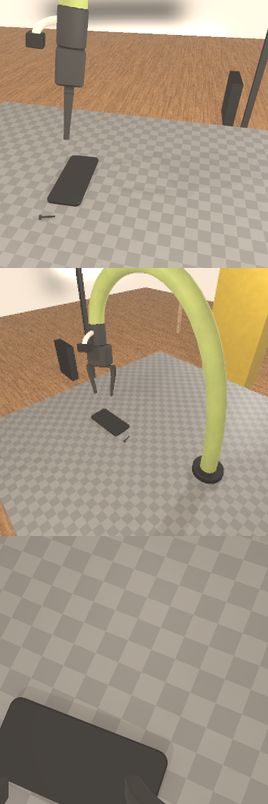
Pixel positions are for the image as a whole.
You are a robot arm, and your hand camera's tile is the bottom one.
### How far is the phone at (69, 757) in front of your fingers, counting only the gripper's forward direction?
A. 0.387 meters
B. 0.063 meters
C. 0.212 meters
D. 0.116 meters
D

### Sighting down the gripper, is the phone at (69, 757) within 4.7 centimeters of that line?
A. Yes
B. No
A

